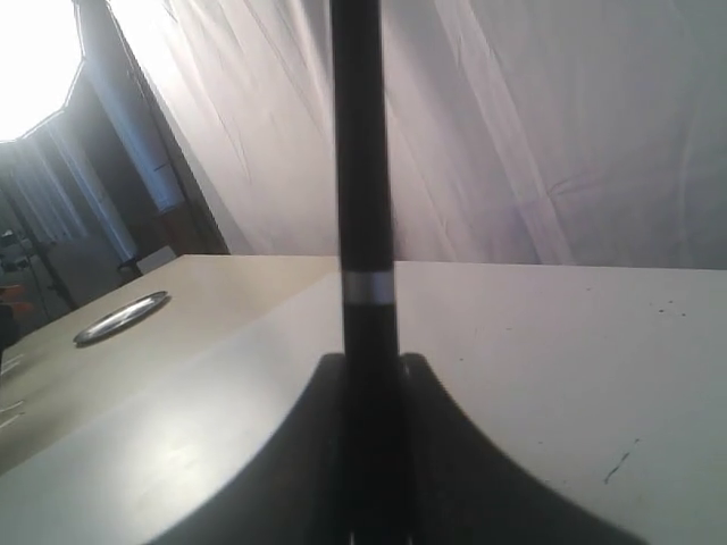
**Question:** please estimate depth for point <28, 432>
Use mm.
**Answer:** 913

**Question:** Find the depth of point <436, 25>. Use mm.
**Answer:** 790

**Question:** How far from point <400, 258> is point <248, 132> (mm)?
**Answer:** 599

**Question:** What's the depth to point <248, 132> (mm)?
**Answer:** 1480

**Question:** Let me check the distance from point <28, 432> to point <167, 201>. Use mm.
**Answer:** 1909

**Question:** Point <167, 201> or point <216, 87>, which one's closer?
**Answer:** point <216, 87>

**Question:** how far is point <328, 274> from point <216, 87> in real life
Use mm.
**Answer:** 740

